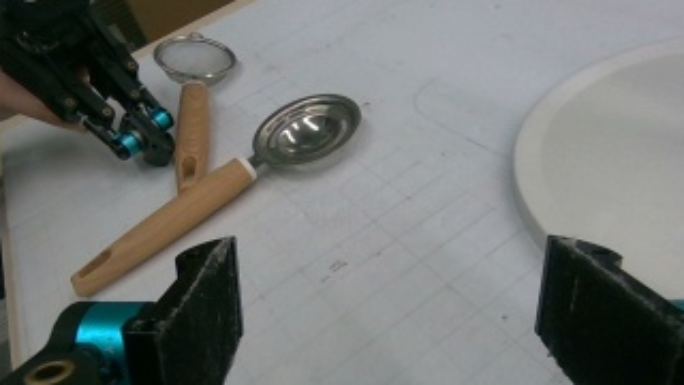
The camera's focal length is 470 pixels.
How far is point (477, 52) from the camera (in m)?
0.34
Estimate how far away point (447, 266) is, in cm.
21.7
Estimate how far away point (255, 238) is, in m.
0.26
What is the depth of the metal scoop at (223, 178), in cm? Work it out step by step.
Real size: about 17.8 cm
Opposite edges: (103, 250), (351, 103)
Size in the image = sqrt((351 - 103)^2 + (250 - 103)^2) = 288 px
Depth = focal length * real size / size in the image = 470 * 17.8 / 288 = 29.0 cm
